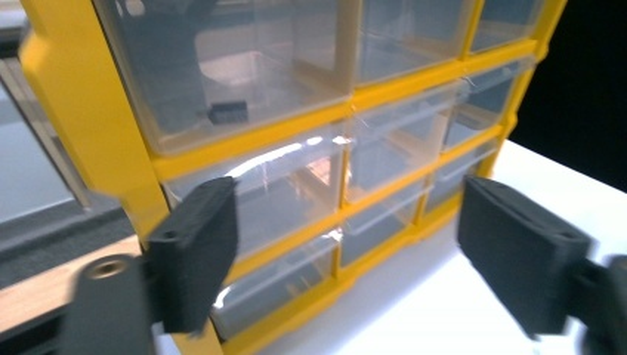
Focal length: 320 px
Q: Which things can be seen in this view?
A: There is a yellow frame with clear plastic drawers, a small dark object inside one of them, two black gripper fingers, a white surface and a piece of light wood.
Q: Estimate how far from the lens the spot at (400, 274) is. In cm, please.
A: 35
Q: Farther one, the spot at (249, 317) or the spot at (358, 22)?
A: spot at (249, 317)
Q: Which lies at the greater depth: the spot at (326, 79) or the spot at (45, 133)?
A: spot at (45, 133)
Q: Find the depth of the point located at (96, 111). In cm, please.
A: 11
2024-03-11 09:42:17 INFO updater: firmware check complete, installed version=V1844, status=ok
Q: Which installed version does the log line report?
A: The log line reports installed version V1844.
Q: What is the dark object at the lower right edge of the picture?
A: A gripper finger
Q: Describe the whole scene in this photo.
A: A yellow-framed unit with rows of clear plastic compartments stands on a white surface. Two dark gripper fingers reach in from the left and right near the bottom. The view is slightly blurry, with a black area at the upper right and a strip of light wood at the lower left.
